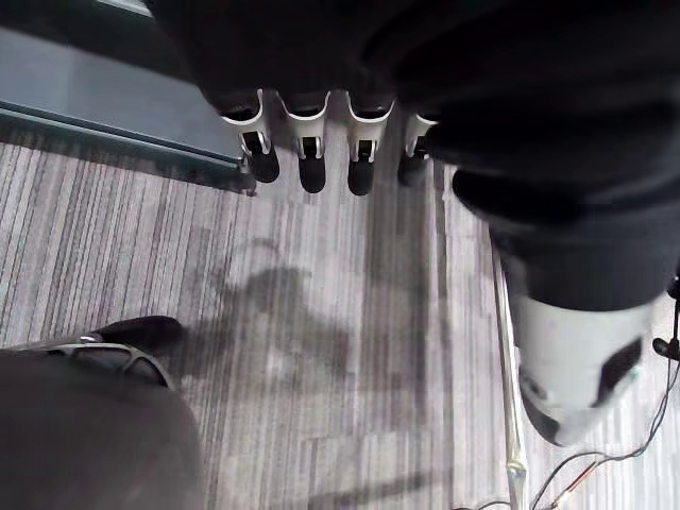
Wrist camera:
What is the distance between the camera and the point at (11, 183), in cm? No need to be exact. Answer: 49 centimeters.
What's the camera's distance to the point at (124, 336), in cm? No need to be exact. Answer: 52 centimeters.
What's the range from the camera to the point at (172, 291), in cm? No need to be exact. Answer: 56 centimeters.
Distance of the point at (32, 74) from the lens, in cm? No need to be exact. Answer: 40 centimeters.
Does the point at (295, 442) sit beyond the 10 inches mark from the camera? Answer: Yes.
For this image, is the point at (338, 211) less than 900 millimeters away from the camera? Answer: Yes.
